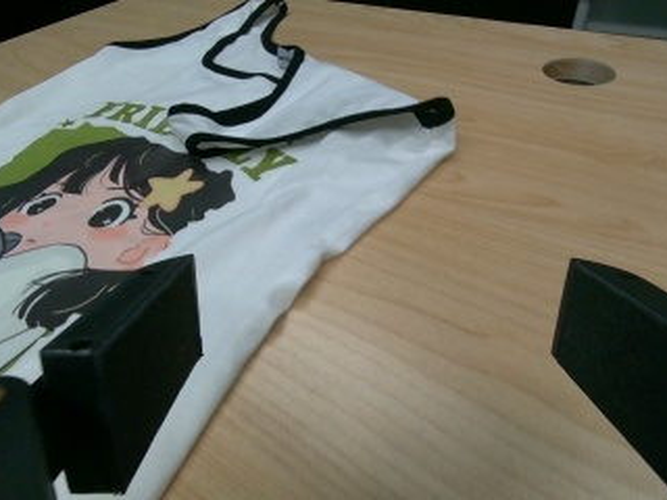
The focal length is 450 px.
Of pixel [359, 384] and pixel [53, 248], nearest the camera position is pixel [359, 384].
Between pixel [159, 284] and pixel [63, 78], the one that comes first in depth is pixel [159, 284].
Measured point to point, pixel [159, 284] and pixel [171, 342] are 1.1 cm apart.
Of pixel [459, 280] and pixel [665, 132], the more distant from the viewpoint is pixel [665, 132].
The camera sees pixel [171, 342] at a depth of 8.4 cm.
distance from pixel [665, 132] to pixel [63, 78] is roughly 44.7 cm
